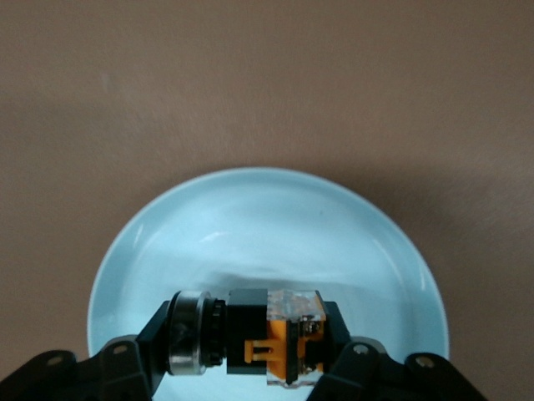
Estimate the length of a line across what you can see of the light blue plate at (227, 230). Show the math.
Actual span: about 16.1 cm
Edges: (104, 260), (427, 266)
Span in the image = sqrt((427 - 104)^2 + (266 - 260)^2) = 323 px
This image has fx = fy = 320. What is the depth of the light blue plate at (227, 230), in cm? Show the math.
Distance = focal length * actual span / span in the image = 320 * 16.1 / 323 = 16.0 cm
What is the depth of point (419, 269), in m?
0.16
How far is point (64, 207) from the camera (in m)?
0.18
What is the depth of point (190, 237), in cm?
17.2
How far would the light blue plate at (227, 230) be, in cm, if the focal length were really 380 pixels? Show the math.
Distance = focal length * actual span / span in the image = 380 * 16.1 / 323 = 18.9 cm
